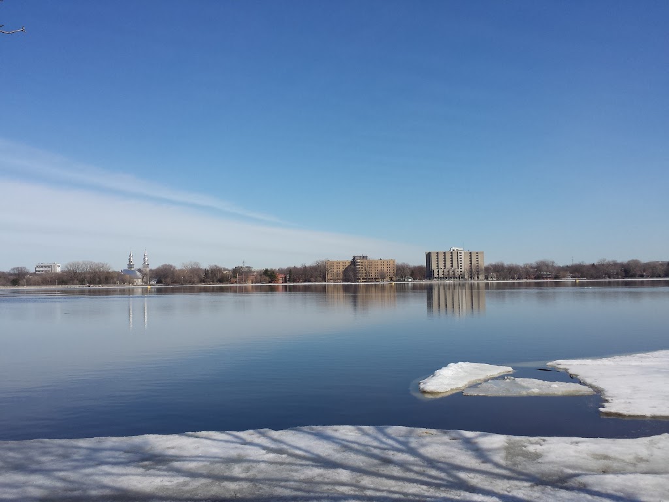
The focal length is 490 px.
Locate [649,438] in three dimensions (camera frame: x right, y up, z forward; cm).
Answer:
(569, -339, 879)

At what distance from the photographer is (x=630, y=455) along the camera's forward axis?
312 inches

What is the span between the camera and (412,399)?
12789 millimetres

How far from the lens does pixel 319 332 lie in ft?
90.2

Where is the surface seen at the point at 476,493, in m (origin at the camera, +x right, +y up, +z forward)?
(1.88, -3.20, 6.43)

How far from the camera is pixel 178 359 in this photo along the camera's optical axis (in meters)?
19.3

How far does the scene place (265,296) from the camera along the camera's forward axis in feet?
258

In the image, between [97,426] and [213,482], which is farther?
[97,426]

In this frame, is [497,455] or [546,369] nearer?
[497,455]

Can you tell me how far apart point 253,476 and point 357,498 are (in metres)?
1.70

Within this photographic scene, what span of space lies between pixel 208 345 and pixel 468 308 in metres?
28.5

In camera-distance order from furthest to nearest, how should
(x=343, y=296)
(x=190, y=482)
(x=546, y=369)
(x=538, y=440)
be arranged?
(x=343, y=296) > (x=546, y=369) > (x=538, y=440) > (x=190, y=482)

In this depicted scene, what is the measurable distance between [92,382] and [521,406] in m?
12.7

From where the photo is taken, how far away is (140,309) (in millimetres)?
48688

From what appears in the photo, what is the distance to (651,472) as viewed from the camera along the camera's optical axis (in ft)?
23.6

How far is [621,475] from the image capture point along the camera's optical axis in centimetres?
700

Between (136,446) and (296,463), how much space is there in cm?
310

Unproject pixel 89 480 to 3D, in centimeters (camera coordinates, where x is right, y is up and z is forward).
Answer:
(-354, -332, 703)

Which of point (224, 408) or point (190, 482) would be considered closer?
point (190, 482)

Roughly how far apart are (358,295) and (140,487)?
2801 inches

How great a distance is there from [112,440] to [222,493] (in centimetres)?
362

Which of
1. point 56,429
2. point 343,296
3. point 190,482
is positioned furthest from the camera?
point 343,296

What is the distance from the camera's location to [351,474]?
7145 millimetres
